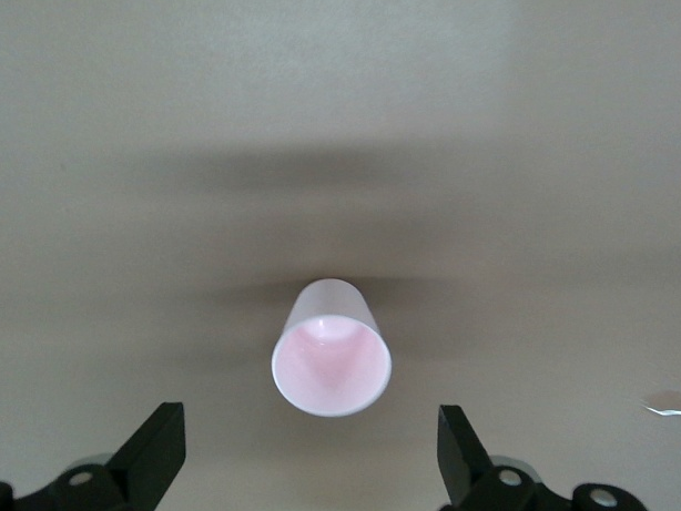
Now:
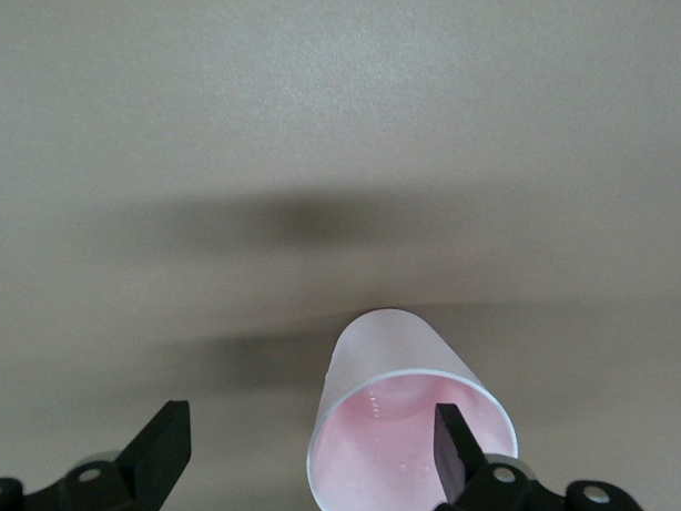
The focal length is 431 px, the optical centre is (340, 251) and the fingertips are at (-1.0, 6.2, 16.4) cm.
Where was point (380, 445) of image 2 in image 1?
[319, 362]
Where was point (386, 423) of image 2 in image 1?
[327, 351]
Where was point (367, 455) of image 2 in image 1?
[312, 367]
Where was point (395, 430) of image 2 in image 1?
[332, 355]
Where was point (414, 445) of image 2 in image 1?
[341, 365]
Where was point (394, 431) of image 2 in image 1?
[331, 356]
